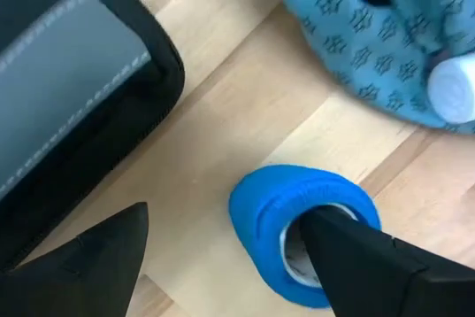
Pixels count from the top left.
Looking from the camera, on which side of the black first-aid pouch near (30, 97) would you fail to find the small blue roll near (264, 221), right or left?
A) left B) right
A
If this photo were rotated 180 degrees, would the small blue roll near (264, 221) end up to the left or right of the black first-aid pouch near (30, 97)?
A) right B) left
B
When a scanner sweeps this picture from top to bottom, does it reach the small blue roll near (264, 221) later than the black first-aid pouch near (30, 97)?
A) no B) yes
B
Which of the small blue roll near (264, 221) or the black first-aid pouch near (30, 97) has the larger y coordinate if y increases downward in the image?
A) the small blue roll B) the black first-aid pouch
A
